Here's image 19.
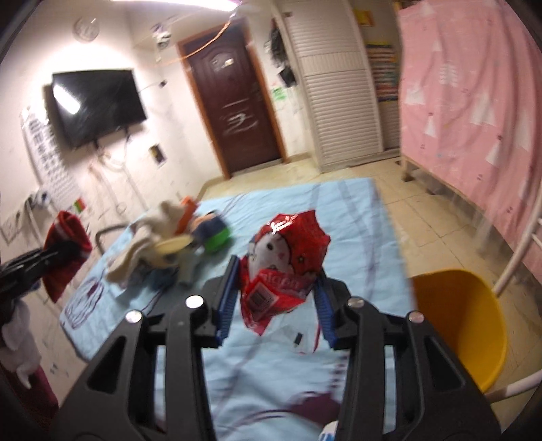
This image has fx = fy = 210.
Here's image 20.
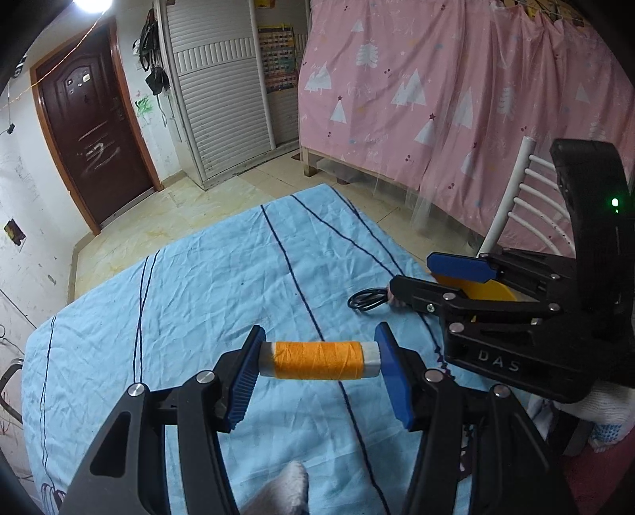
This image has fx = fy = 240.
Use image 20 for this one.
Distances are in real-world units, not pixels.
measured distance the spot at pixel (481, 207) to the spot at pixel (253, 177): 174.0 cm
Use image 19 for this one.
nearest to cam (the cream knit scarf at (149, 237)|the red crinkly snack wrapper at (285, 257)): The red crinkly snack wrapper
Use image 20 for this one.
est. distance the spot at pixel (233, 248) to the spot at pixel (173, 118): 199.5 cm
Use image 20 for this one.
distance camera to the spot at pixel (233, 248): 24.6 cm
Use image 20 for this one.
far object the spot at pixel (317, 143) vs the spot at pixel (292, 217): The spot at pixel (317, 143)
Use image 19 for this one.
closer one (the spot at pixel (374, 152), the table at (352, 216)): The table at (352, 216)
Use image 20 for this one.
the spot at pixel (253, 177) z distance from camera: 193.4 cm
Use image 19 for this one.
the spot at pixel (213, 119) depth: 244.7 cm
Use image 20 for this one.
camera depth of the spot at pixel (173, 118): 141.9 cm
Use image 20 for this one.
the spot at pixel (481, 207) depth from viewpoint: 96.5 cm
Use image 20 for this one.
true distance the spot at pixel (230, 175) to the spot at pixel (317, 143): 88.0 cm
